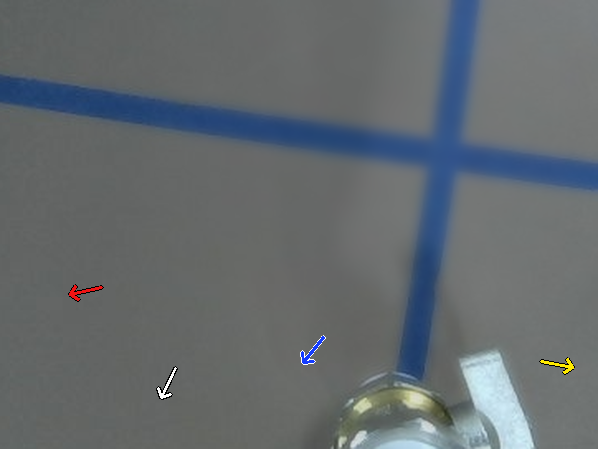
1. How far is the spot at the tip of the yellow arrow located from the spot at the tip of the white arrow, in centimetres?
15 centimeters
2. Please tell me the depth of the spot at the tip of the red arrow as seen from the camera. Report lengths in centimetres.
28 centimeters
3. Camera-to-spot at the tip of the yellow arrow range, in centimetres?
27 centimeters
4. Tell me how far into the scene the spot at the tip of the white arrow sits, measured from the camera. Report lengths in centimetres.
28 centimeters
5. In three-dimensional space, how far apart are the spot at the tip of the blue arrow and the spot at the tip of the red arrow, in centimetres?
9 centimeters
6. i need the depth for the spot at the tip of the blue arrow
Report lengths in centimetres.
27 centimeters
